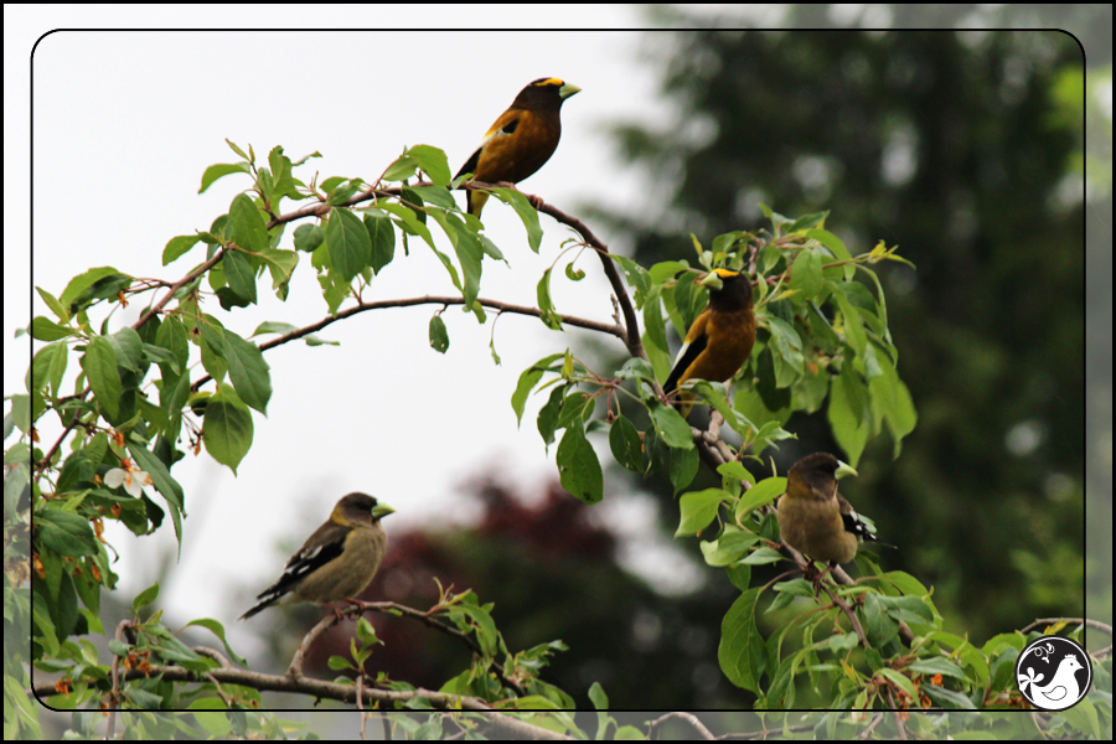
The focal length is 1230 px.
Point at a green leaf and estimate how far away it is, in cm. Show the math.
Pixel: (892, 402)
Edges: (871, 347), (898, 455)
Span in pixels = √((898 − 871)² + (455 − 347)²) = 111 px
True span ≈ 10.9 cm
Depth = focal length × true span ÷ span in pixels = 1230 × 10.9 ÷ 111 = 120.8 cm
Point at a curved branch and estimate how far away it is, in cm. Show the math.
Pixel: (428, 299)
Edges: (194, 385), (618, 325)
Span in pixels = √((618 − 194)² + (385 − 325)²) = 428 px
True span ≈ 35.8 cm
Depth = focal length × true span ÷ span in pixels = 1230 × 35.8 ÷ 428 = 102.9 cm
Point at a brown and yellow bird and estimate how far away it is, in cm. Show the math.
Pixel: (334, 557)
Edges: (241, 619), (391, 507)
Span in pixels = √((391 − 241)² + (619 − 507)²) = 187 px
True span ≈ 15.9 cm
Depth = focal length × true span ÷ span in pixels = 1230 × 15.9 ÷ 187 = 104.6 cm
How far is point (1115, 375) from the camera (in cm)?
103.8
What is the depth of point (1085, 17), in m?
1.056
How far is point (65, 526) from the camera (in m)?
0.828
